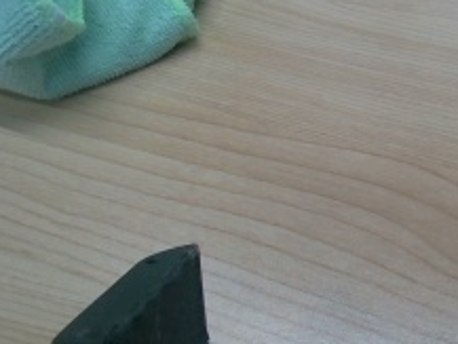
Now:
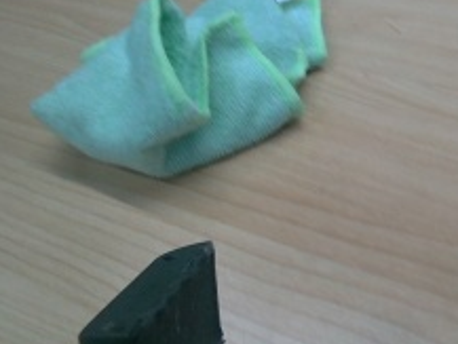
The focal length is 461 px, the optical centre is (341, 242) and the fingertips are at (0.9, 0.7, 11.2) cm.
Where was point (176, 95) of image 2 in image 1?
out of view
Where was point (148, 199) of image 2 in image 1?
[32, 123]
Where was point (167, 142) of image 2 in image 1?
[41, 57]
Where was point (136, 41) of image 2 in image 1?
out of view
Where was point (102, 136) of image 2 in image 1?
out of view
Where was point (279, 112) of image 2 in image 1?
[170, 28]
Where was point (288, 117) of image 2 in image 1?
[181, 34]
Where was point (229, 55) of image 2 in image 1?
out of view
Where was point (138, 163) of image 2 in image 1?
[9, 81]
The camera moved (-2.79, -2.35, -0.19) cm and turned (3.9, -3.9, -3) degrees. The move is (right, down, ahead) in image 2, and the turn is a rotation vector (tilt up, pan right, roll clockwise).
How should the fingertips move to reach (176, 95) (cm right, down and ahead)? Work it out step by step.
In image 1: out of view, so can't triangulate
Estimated depth ~ 17.9 cm
Right of the camera = (x - centre x) * depth / focal length = (176 - 341) * 17.9 / 461 = -6.4 cm
Down from the camera = (y - centre y) * depth / focal length = (95 - 242) * 17.9 / 461 = -5.7 cm
Offset = (right, down, depth) - fingertips = (-6.4, -5.7, 17.9) - (0.9, 0.7, 11.2) = (-7.3, -6.4, 6.7) cm
Would the fingertips close on that exact spot? no
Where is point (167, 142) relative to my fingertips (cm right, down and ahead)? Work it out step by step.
In image 1: (41, 57)
Lens distortion: small
Without the rotation = (41, 57) rotated by (-3.9, 3.9, 3) degrees = (99, 85)
Parallax in x = 99 - 167 = -68 px
Pixels from centre = 99 - 341 = -242 px
Depth = (focal length * move right - pixels from centre * move ahead) / parallax = (461 * (-2.79) - (-242) * (-0.19)) / (-68) = (-1286.19 - 45.98) / (-68) = -1332.17 / (-68) = 19.6 cm
Right of the camera = (x - centre x) * depth / focal length = (167 - 341) * 19.6 / 461 = -7.4 cm
Down from the camera = (y - centre y) * depth / focal length = (142 - 242) * 19.6 / 461 = -4.3 cm
Offset = (right, down, depth) - fingertips = (-7.4, -4.3, 19.6) - (0.9, 0.7, 11.2) = (-8.3, -5.0, 8.4) cm
Would the fingertips close on that exact spot? no
